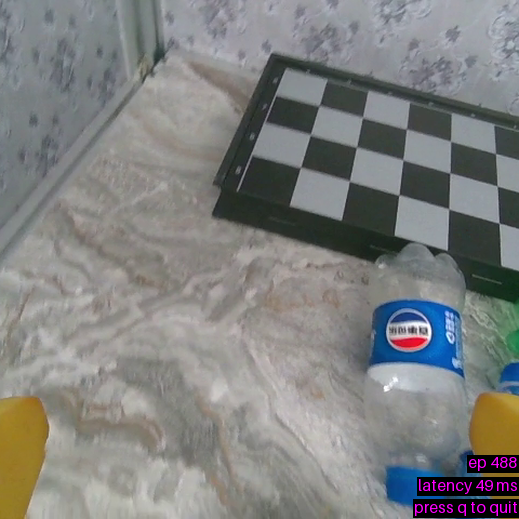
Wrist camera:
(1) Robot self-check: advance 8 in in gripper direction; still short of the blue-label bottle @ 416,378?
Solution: no
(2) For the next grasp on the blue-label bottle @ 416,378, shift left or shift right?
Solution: right
